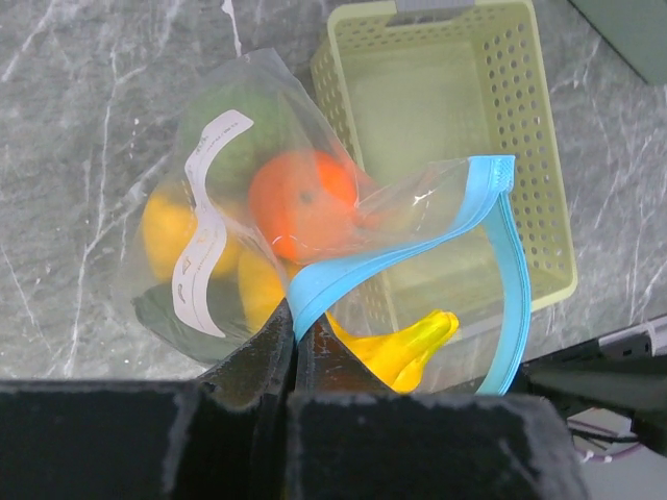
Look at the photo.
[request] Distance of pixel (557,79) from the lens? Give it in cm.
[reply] 54.1 centimeters
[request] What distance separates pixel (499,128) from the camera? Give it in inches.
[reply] 19.3 inches
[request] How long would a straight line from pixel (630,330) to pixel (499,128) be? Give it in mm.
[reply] 336 millimeters
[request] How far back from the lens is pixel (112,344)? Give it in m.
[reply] 0.384 meters
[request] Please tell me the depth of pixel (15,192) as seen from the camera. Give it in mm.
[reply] 355 millimeters
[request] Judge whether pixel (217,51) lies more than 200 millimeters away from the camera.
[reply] yes
